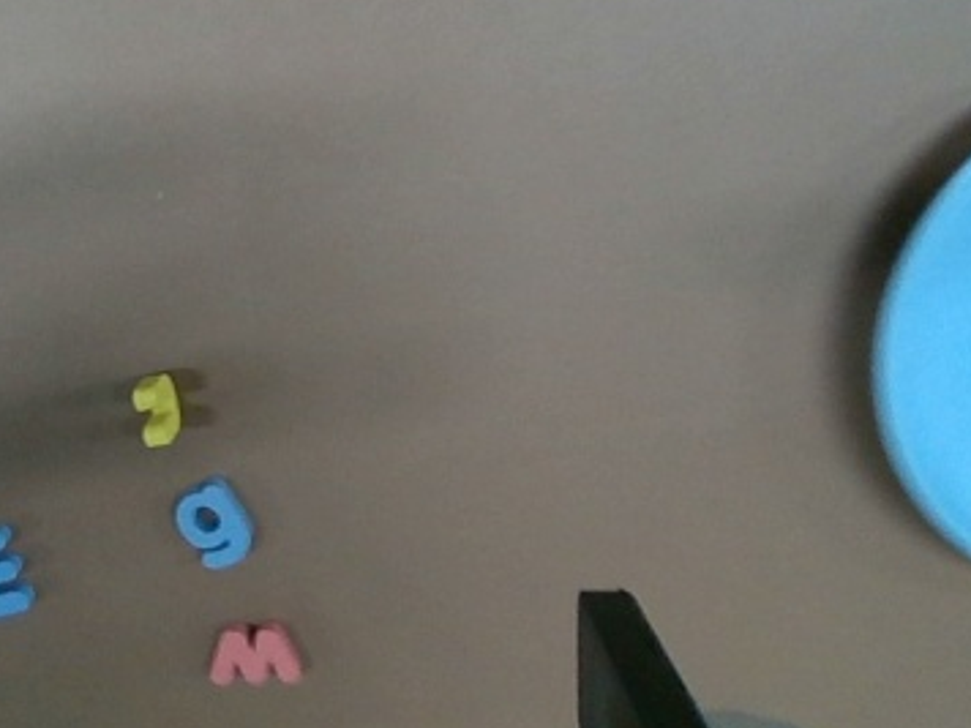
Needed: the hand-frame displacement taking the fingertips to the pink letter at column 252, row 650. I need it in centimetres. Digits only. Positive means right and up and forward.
(-2.1, -13.7, 23.9)
